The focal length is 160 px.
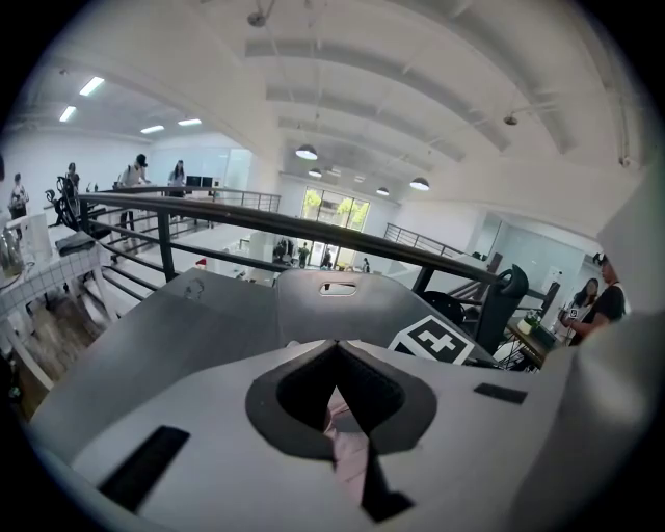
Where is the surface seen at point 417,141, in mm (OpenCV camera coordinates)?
(2246, -3368, 3360)

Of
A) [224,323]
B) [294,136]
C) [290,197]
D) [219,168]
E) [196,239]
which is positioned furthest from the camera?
[290,197]

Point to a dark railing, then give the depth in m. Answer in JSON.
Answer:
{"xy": [311, 224], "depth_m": 0.600}

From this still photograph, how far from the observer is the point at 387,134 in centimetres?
349.0

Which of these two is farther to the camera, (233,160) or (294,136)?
(294,136)

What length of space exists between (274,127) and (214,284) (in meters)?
5.370

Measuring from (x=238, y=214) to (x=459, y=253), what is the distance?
4.748 m

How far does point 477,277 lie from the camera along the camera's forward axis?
74.2 cm

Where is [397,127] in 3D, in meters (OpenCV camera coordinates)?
(1.558, -3.443, 3.030)

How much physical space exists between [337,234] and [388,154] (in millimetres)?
5388

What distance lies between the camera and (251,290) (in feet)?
1.848

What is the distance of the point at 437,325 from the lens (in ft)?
0.505

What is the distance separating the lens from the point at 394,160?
15.050ft

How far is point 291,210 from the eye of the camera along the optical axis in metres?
6.041

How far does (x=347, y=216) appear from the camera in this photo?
624.7 cm

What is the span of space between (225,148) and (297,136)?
2308 millimetres

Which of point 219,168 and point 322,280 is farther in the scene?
point 219,168

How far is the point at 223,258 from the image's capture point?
66.0cm
